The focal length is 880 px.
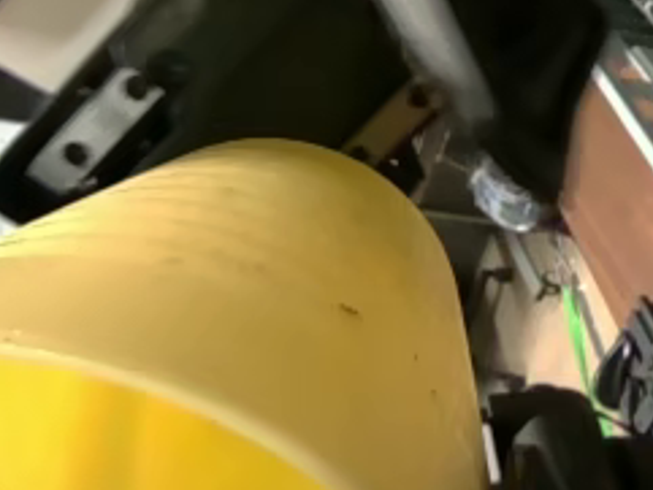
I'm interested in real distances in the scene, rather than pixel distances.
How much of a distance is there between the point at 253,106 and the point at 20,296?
0.372 feet

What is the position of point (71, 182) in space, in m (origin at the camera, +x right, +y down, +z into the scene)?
(-0.051, -0.013, 0.192)

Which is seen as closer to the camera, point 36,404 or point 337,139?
point 36,404

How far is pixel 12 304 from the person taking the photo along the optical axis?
0.220 ft

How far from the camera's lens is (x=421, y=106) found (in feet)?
0.615

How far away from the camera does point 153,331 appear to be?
2.59 inches

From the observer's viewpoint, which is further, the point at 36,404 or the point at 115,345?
the point at 36,404

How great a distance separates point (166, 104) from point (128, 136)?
0.012 meters

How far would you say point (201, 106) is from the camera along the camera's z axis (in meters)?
0.174

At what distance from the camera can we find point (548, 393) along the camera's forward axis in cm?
48.2

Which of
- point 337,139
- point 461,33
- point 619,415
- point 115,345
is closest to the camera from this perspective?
point 115,345

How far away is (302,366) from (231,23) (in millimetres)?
107

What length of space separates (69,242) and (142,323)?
0.75 inches

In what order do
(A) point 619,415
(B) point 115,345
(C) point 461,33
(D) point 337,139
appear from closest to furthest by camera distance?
1. (B) point 115,345
2. (C) point 461,33
3. (D) point 337,139
4. (A) point 619,415

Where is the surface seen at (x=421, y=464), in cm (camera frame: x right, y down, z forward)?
(0.8, 1.8, 7.4)

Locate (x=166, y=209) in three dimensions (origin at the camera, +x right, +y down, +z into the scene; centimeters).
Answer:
(-1.6, -0.4, 9.4)

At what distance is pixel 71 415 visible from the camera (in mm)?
126

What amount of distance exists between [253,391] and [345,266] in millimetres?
33

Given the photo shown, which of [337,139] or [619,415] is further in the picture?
[619,415]

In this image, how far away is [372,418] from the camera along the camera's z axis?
0.238ft

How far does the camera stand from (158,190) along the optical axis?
0.103 m

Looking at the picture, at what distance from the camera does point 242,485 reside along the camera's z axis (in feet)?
0.420
